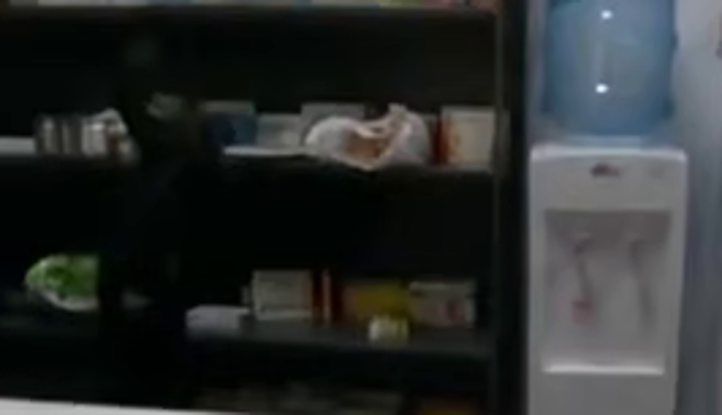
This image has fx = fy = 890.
From the camera, the surface at 359,191 is more distant than the surface at 641,134 by 0.4m.
From the camera, the surface at 530,77 is more distant than the surface at 164,269 by 0.4m.
The estimated depth of the surface at 666,1 from the camera is 1.7m.
The surface at 66,397 sits 1.5m from the camera.
The real-world distance between the surface at 359,191 and the surface at 441,147 is approximately 0.3m.
The segment joining the surface at 164,269 and the surface at 641,134 has a length of 0.9m.
